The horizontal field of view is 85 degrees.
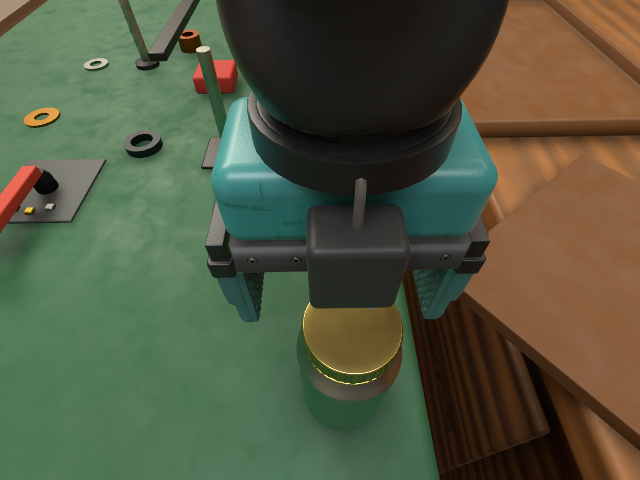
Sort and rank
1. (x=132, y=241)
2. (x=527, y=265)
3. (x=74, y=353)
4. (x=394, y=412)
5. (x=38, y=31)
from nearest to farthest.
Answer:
(x=394, y=412) < (x=74, y=353) < (x=527, y=265) < (x=132, y=241) < (x=38, y=31)

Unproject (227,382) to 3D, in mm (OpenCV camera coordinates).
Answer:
(-82, 127, 311)

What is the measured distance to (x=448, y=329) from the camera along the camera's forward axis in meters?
0.65

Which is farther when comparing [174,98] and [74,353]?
[174,98]

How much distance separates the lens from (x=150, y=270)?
38.6 centimetres

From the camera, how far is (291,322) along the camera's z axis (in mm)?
346

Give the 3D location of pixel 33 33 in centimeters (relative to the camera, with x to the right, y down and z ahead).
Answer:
(-64.0, -46.2, 78.2)

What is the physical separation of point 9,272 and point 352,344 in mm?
407

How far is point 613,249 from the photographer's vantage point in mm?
376

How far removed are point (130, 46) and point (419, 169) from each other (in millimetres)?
858

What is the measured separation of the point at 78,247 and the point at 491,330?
1.764 feet

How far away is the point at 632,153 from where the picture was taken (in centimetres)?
50.4

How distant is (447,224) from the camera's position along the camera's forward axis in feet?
0.41

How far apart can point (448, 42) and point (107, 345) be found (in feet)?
1.22

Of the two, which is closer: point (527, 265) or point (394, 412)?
point (394, 412)

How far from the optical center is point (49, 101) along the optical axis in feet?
1.98

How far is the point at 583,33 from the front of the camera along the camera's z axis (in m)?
0.72

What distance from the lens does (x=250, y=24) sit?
0.256 ft

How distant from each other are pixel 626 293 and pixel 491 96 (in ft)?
1.25

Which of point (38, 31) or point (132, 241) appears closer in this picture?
point (132, 241)

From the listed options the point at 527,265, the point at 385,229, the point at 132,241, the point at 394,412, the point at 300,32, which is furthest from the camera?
the point at 132,241

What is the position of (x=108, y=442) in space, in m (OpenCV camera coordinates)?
(-0.171, 0.164, 0.283)

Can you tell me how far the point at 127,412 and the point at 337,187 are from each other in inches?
11.98
